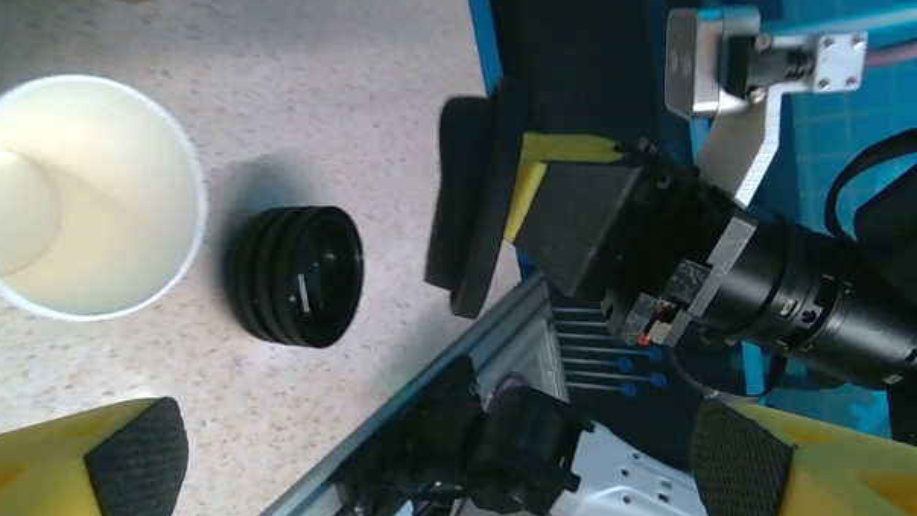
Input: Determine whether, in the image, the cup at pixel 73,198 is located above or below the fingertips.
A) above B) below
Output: A
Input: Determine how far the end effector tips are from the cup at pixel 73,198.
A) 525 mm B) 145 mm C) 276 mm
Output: C
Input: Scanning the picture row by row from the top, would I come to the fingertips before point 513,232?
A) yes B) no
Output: B
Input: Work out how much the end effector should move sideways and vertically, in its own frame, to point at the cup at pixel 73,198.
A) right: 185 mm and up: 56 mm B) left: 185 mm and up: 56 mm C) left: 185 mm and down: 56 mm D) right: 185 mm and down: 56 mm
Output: C
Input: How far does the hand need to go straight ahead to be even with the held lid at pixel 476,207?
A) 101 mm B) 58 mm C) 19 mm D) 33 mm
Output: A
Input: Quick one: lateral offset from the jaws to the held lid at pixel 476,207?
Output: right: 12 mm
